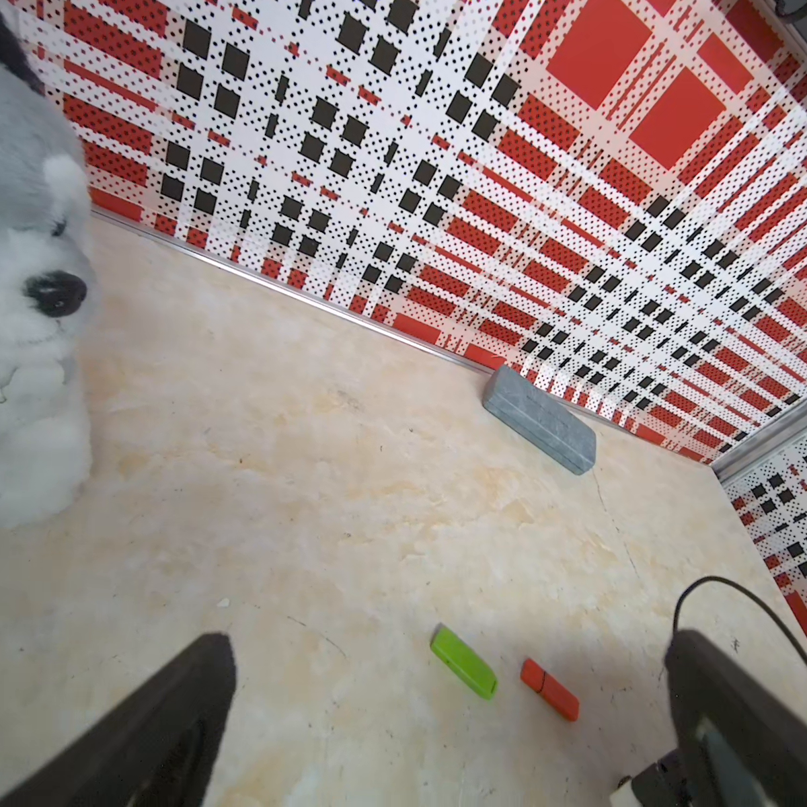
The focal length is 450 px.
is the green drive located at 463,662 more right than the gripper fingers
Yes
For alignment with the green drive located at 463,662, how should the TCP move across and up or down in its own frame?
Right 1.2 cm, down 23.6 cm
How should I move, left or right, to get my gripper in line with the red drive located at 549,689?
Right
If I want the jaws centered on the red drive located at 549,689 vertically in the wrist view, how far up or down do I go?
Down 27.9 cm
